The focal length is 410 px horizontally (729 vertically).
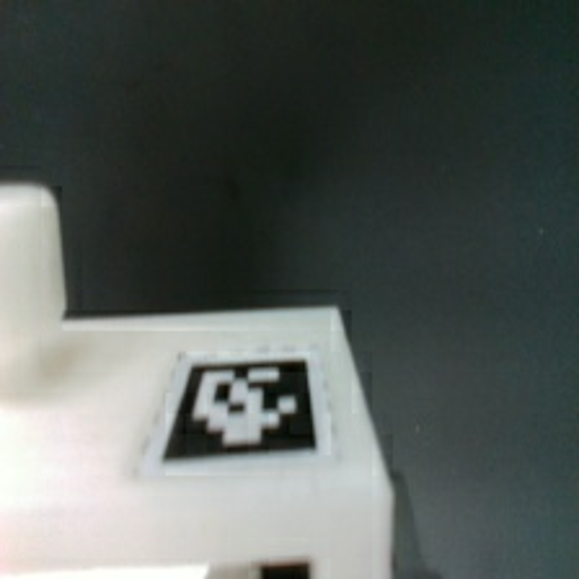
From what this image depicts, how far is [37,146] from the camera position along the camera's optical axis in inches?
5.27

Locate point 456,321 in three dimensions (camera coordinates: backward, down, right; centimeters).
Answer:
(-14.7, 0.7, 5.8)

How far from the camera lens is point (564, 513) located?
0.157m

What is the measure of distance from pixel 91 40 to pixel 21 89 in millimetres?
25

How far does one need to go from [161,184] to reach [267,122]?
1.47 inches

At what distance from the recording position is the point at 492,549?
0.157 m

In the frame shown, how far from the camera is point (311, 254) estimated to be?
0.142 metres

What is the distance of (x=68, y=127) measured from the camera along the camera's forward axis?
0.134 meters

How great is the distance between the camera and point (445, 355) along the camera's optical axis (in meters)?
0.148

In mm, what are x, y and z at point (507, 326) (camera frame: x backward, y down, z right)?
(-148, 9, 77)

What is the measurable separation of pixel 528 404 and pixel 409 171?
6.7cm

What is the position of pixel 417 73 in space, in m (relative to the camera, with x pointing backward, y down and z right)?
(-0.137, -0.040, 0.041)

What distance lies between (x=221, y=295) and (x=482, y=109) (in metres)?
0.096

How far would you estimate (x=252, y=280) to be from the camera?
142mm

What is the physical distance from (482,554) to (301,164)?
109mm

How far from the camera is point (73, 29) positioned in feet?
0.428

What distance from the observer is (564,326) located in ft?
0.490

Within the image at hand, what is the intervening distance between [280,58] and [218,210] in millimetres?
35
